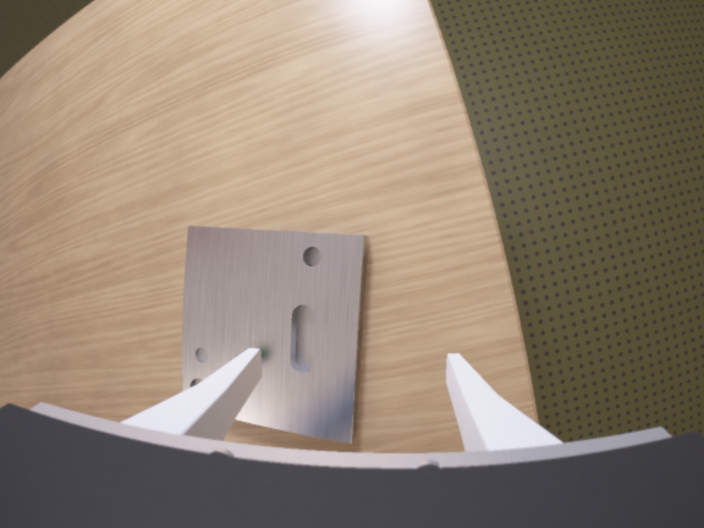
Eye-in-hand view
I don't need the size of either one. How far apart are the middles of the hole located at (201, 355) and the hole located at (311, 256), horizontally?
0.10 m.
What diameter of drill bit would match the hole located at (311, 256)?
0.01 m.
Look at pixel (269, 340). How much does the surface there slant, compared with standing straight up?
90°.
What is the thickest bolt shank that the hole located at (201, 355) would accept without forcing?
0.01 m.
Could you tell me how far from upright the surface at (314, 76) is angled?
90°.
